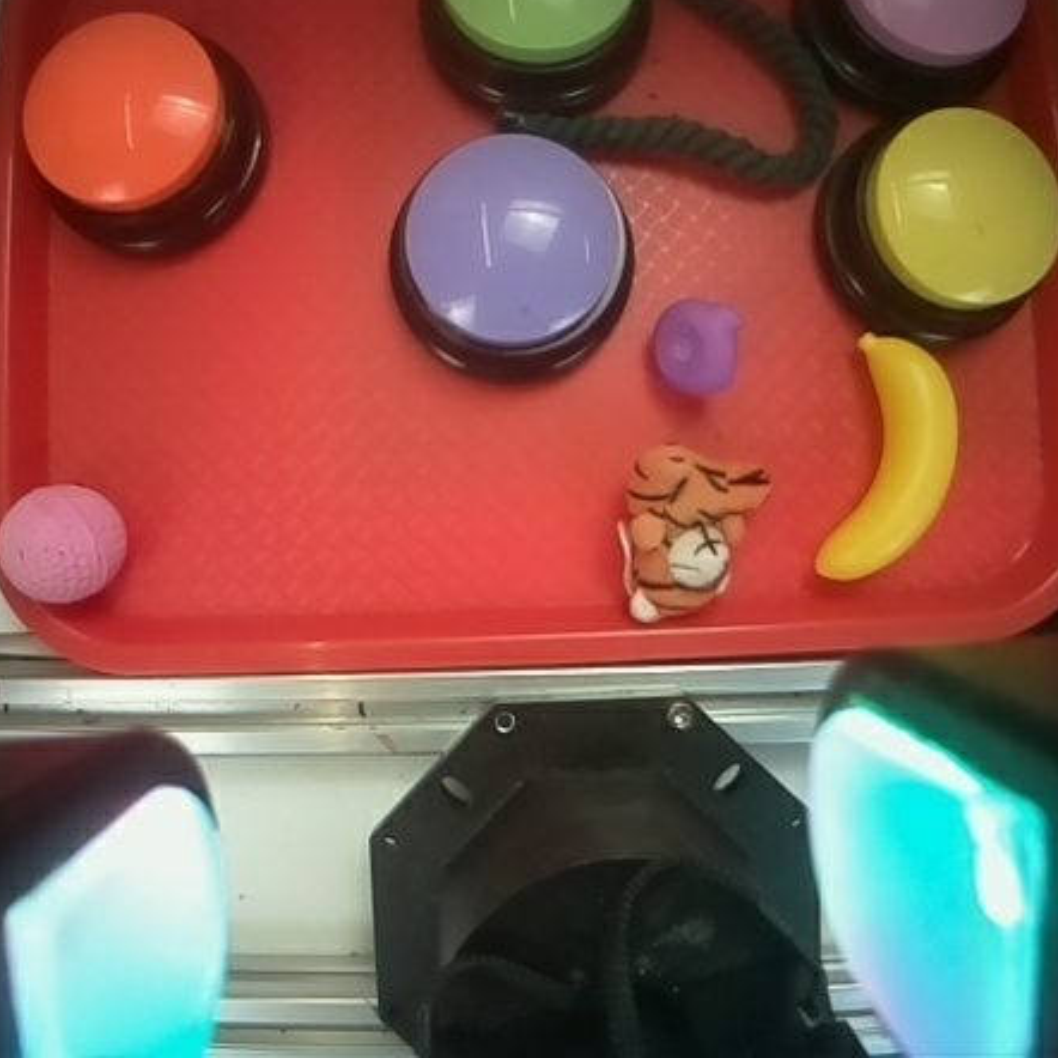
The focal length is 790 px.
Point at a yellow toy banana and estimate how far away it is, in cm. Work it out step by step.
Position in the image: (896, 458)
Edge pixels: (874, 572), (918, 346)
Size in pixels = √((918 − 874)² + (572 − 346)²) = 230 px
Physical size ≈ 8.1 cm
Distance from the camera = focal length × physical size / size in pixels = 790 × 8.1 / 230 = 27.8 cm
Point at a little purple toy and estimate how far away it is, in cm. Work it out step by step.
Position in the image: (700, 348)
Edge pixels: (691, 396), (699, 300)
Size in pixels = √((699 − 691)² + (396 − 300)²) = 96 px
Physical size ≈ 3.2 cm
Distance from the camera = focal length × physical size / size in pixels = 790 × 3.2 / 96 = 26.3 cm
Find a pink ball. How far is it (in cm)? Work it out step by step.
Position in the image: (61, 542)
Edge pixels: (62, 484), (62, 604)
Size in pixels = 604 − 484 = 120 px
Physical size ≈ 4.1 cm
Distance from the camera = focal length × physical size / size in pixels = 790 × 4.1 / 120 = 27.0 cm
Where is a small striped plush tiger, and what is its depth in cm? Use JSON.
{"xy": [690, 527], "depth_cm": 26.4}
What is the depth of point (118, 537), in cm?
27.7
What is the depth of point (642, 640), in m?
0.28
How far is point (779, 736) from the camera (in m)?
0.28
